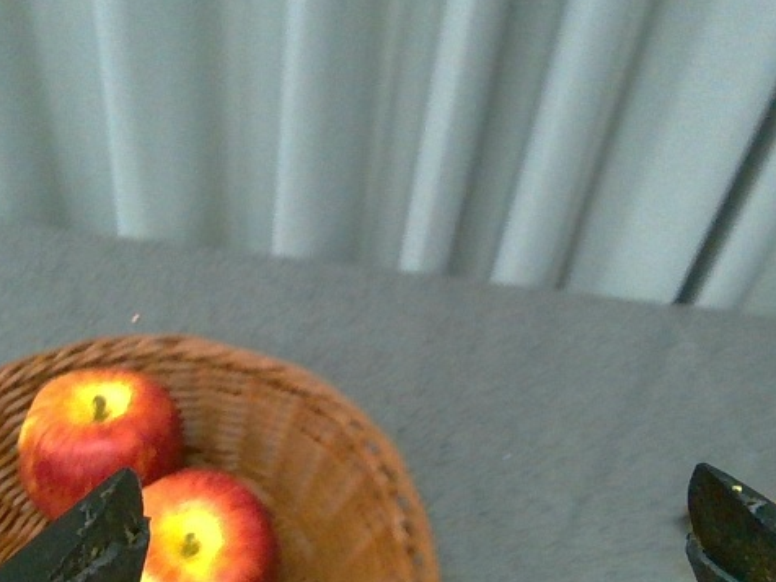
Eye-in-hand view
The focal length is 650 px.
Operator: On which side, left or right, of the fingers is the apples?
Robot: Left
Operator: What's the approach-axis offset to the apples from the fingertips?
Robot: Approximately 138 millimetres
